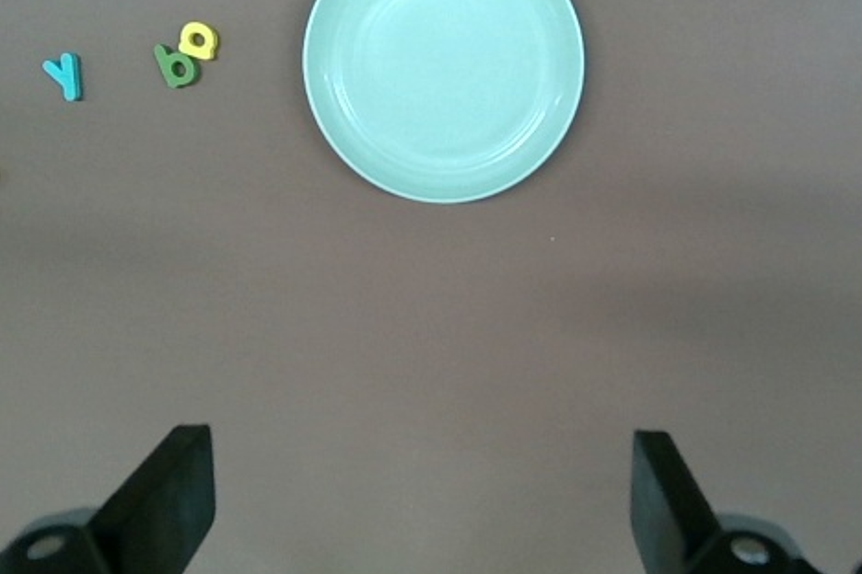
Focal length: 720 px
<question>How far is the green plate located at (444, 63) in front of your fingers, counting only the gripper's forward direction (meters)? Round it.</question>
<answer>0.37 meters forward.</answer>
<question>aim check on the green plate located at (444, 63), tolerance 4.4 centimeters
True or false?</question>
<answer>False.</answer>
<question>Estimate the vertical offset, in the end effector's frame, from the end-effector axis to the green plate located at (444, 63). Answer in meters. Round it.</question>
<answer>0.11 meters up.</answer>
